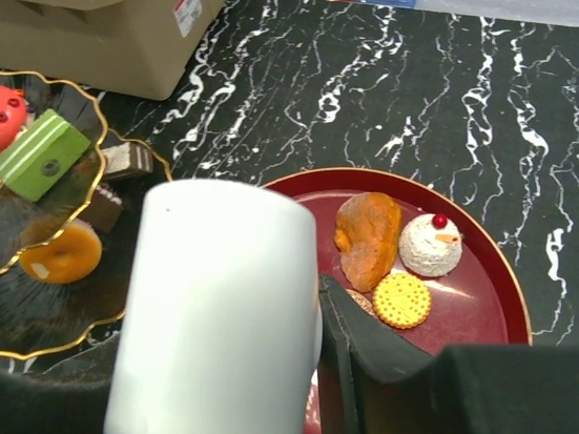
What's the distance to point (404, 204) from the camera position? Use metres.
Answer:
Roughly 0.439 meters from the viewpoint.
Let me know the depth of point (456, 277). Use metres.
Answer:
It's roughly 0.402 meters from the lens.
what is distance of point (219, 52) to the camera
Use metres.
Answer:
I'd estimate 0.588 meters.
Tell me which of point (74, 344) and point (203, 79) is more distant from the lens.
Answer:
Point (203, 79) sits farther back.
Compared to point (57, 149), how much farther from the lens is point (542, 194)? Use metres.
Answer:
Roughly 0.104 meters farther from the camera.
